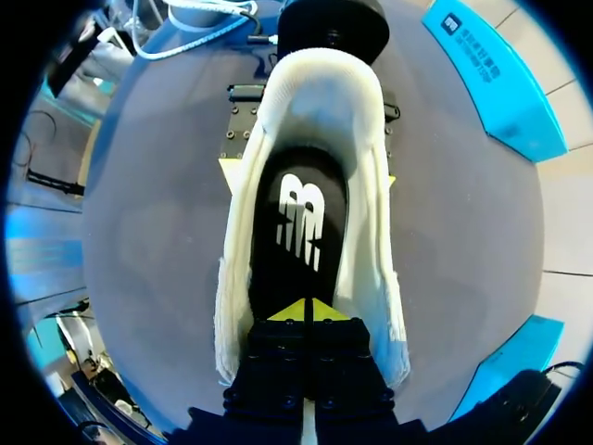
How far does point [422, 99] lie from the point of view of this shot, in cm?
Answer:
18.2
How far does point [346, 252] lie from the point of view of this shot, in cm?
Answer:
12.2
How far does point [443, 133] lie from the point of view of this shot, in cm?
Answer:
18.2
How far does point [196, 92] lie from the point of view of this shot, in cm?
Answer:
15.7
